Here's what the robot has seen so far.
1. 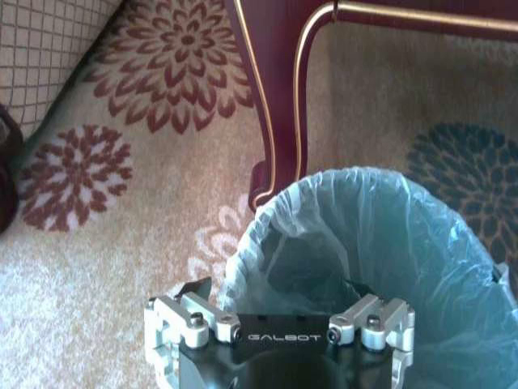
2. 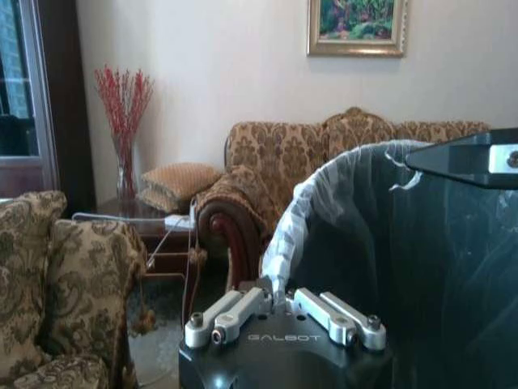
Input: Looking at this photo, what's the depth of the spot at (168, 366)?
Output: Around 133 centimeters.
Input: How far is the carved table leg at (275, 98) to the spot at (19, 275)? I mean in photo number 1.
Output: I'd say 51 centimeters.
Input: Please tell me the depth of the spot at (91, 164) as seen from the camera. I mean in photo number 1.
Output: Estimated at 60 centimeters.
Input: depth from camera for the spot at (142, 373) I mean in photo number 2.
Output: It's 129 centimeters away.
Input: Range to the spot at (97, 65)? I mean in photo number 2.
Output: Somewhere near 210 centimeters.
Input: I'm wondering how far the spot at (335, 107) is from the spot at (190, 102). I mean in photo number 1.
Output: Best guess: 39 centimeters.
